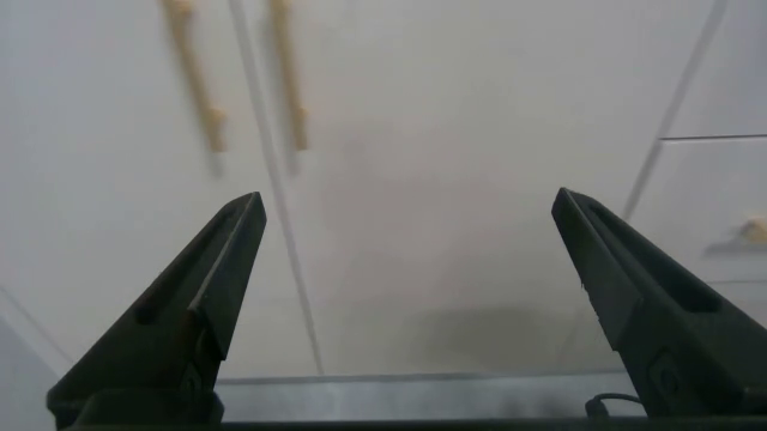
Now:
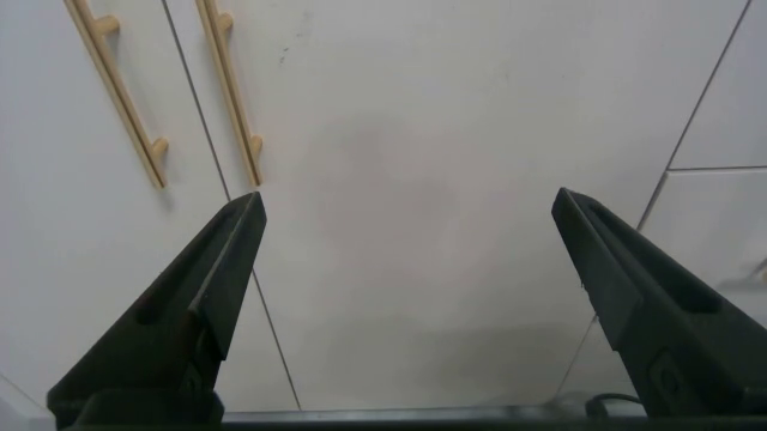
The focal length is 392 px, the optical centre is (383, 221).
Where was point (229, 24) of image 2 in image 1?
[288, 4]
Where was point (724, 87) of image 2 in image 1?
[708, 66]
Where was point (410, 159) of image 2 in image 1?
[434, 130]
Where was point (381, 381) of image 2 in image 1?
[397, 347]
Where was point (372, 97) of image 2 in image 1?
[404, 73]
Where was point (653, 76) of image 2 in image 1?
[646, 55]
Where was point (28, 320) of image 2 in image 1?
[79, 283]
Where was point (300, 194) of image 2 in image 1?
[335, 162]
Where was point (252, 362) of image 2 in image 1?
[279, 327]
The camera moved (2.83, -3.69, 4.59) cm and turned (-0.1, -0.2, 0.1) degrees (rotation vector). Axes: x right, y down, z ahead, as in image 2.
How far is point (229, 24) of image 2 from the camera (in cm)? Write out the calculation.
Same point in image 1: (288, 4)
Lens distortion: small
Corrected for the turn = (288, 4) rotated by (0.1, 0.2, -0.1) degrees = (289, 3)
Disparity in x = 289 - 229 = 60 px
Pixels from centre = 289 - 383 = -94 px
Depth = (focal length * move right - pixels from centre * move ahead) / disparity = (392 * 2.83 - (-94) * 4.59) / 60 = (1109.36 - (-431.46)) / 60 = 1540.82 / 60 = 25.7 cm
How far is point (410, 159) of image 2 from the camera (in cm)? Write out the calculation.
Same point in image 1: (434, 130)
Lens distortion: small
Corrected for the turn = (434, 130) rotated by (0.1, 0.2, -0.1) degrees = (435, 129)
Disparity in y = 129 - 159 = -30 px
Pixels from centre = 129 - 221 = -92 px
Depth = (focal length * move down - pixels from centre * move ahead) / disparity = (392 * (-3.69) - (-92) * 4.59) / (-30) = (-1446.48 - (-422.28)) / (-30) = -1024.2 / (-30) = 34.1 cm
